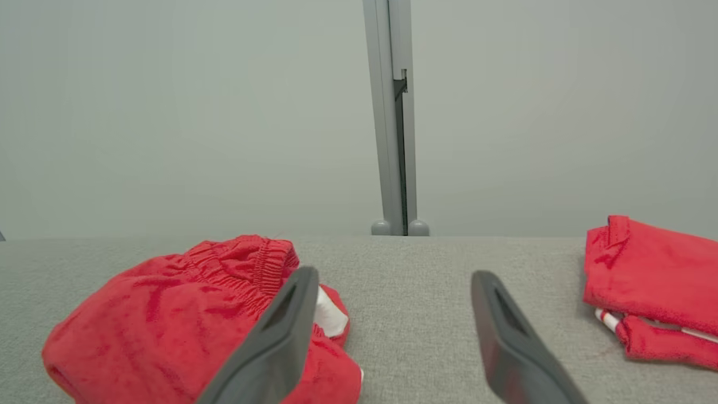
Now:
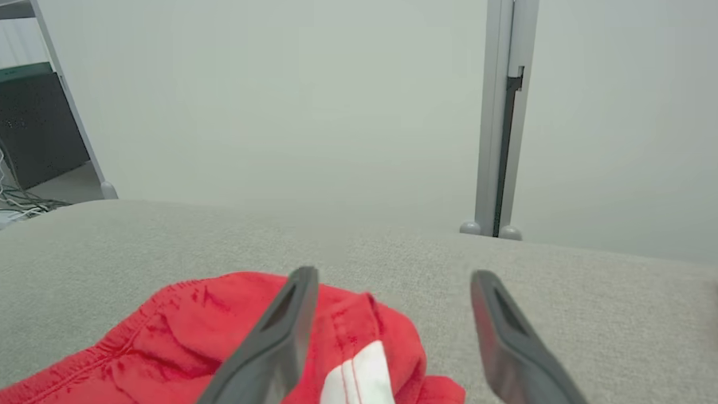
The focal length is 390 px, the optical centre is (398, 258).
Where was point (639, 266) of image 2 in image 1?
[516, 248]
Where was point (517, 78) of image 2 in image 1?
[402, 80]
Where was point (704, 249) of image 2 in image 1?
[587, 221]
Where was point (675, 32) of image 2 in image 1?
[534, 29]
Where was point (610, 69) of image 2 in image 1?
[483, 67]
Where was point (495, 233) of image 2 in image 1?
[404, 228]
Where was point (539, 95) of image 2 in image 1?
[425, 97]
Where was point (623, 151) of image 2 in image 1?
[506, 141]
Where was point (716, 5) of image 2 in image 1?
[565, 3]
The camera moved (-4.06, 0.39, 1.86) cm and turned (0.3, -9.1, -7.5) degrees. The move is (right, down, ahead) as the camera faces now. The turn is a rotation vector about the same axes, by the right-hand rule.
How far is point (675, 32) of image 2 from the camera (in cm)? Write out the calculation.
Same point in image 1: (534, 29)
Lens distortion: too large to triangulate
Estimated depth ≈ 47.6 cm
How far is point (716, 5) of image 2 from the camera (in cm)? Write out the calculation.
Same point in image 1: (565, 3)
Lens distortion: too large to triangulate
Estimated depth ≈ 44.9 cm
